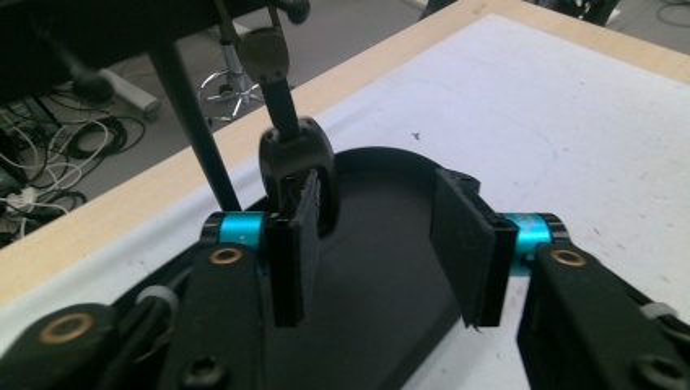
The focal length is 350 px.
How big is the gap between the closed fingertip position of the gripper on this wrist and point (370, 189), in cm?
18.5

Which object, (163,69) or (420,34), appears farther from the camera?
(420,34)

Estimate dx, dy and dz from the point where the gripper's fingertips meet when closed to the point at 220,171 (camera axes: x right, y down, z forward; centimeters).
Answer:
(-8.0, -2.1, 8.5)

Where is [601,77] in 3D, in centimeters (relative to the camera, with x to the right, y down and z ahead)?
(30.5, -14.1, 41.7)

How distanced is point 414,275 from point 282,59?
0.556ft

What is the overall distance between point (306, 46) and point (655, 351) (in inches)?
68.56

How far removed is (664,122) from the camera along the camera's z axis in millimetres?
364

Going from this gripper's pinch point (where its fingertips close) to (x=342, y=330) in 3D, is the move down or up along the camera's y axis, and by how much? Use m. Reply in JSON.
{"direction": "down", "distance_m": 0.080}

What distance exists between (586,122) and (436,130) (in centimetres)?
15.9

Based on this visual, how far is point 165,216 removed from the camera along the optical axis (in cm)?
29.5

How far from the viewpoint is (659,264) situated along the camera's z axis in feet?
0.852

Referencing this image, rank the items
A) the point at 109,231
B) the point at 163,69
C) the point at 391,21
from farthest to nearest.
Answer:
the point at 391,21, the point at 109,231, the point at 163,69

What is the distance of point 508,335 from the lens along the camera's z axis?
0.742ft

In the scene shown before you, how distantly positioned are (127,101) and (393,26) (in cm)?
123.1

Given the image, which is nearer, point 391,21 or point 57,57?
point 57,57

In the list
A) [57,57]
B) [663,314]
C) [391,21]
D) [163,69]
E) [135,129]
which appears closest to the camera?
[663,314]

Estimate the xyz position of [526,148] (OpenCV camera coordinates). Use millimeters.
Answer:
(174, -45, 338)

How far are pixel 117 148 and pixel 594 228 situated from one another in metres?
1.383

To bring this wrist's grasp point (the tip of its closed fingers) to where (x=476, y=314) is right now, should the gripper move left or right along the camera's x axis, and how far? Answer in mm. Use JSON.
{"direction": "right", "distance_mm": 21}

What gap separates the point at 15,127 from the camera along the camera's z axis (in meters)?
1.219

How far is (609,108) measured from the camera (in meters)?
0.380

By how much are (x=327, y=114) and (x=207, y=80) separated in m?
1.253

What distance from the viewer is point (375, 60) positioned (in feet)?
1.464

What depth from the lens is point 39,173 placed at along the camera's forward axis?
45.30 inches

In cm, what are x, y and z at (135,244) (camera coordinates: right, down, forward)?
(-16.6, 3.9, 27.8)

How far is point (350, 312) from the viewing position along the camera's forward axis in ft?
0.770

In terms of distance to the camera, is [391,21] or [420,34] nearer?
[420,34]
